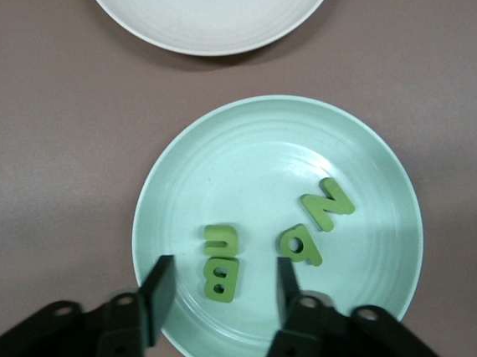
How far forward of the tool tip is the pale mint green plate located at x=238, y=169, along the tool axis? 82 mm
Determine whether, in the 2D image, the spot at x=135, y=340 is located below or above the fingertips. below
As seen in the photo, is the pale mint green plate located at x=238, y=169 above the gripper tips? yes
